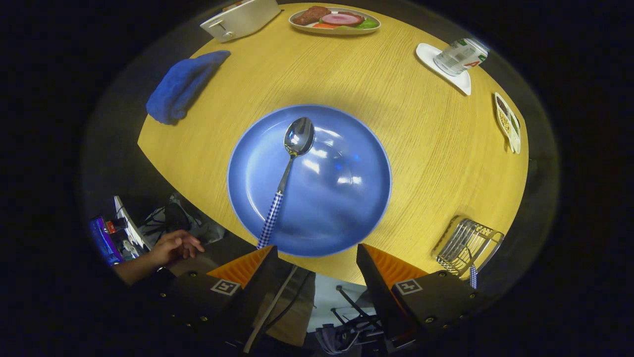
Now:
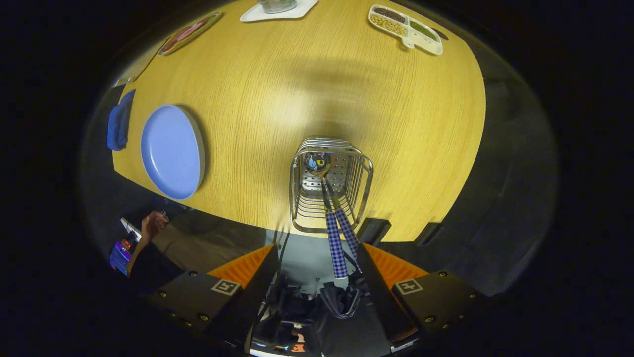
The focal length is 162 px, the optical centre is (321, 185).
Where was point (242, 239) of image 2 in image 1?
[301, 291]
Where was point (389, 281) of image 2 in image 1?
on the gripper
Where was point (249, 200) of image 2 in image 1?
hidden
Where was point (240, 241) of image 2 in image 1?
[299, 293]
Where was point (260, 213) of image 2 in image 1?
hidden
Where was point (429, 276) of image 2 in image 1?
on the gripper
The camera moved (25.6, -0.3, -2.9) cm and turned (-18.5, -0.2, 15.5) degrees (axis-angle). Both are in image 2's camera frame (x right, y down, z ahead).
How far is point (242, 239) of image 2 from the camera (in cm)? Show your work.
In image 1: (301, 291)
Lens distortion: too large to triangulate
Depth by eye: about 42.8 cm
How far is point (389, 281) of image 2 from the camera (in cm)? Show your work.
In image 1: it moves with the camera, so can't triangulate
Depth by eye: about 7.7 cm
